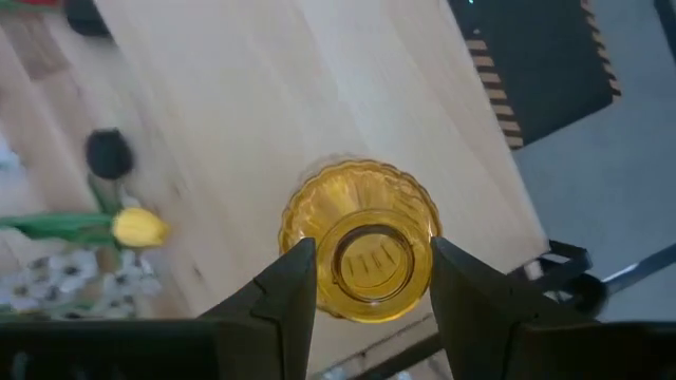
**Less than 70 cm between the lens and the point at column 76, row 95?**
yes

**does the point at column 451, row 33 sit further than 53 cm away from the lens**
no

**Distance, the point at column 451, row 33 to the point at column 549, row 94?**
117.9 cm

**Which is closer to where the photo was taken from, the point at column 566, row 35 or the point at column 475, row 352?**
the point at column 475, row 352

**Which sits closer to the camera, the point at column 80, row 137 or the point at column 323, row 265, in this frame?**
the point at column 323, row 265

**Please tell me the depth of the point at column 549, row 94 as seen from the camera.**
117.3 cm

**How far is it from the point at column 566, row 35 over to the point at column 475, row 352?**
143.1 cm

